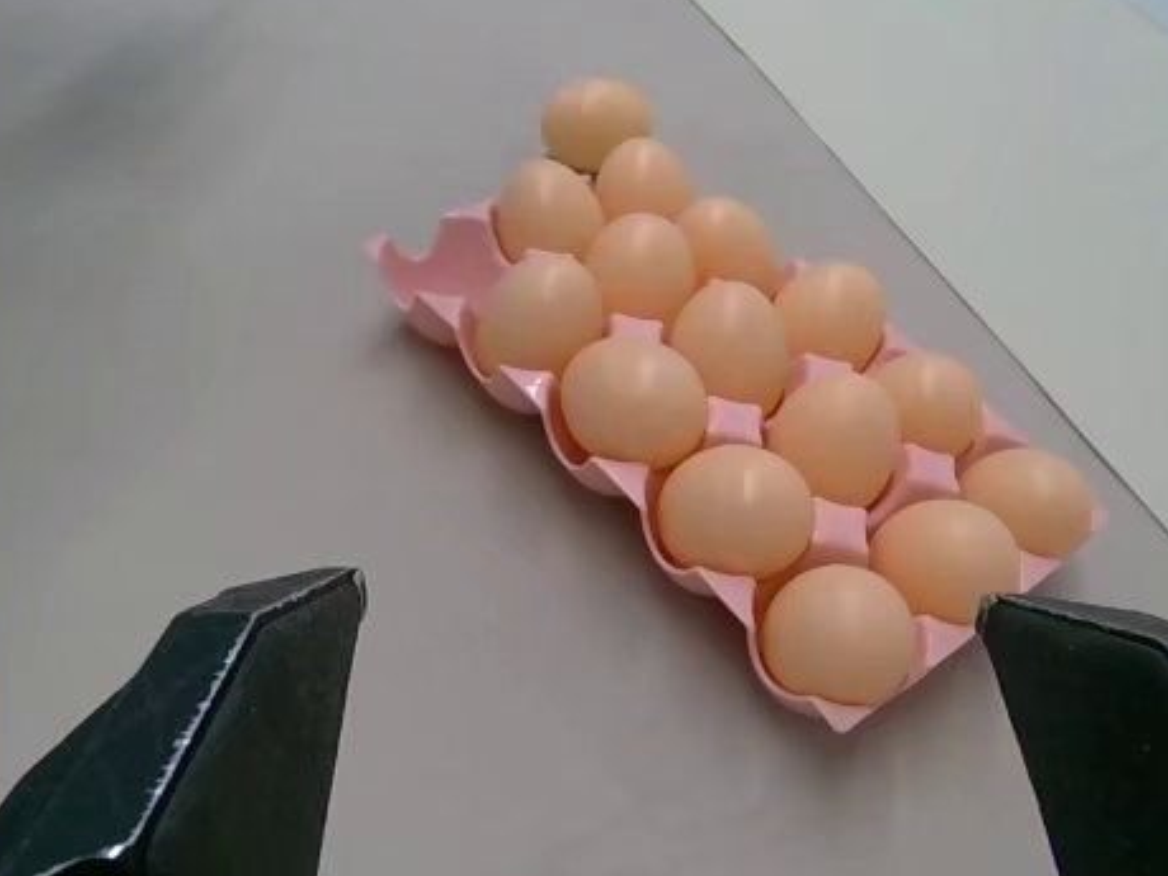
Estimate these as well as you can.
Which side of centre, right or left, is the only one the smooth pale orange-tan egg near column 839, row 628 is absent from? Left
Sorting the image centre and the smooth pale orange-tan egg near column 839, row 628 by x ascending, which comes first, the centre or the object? The centre
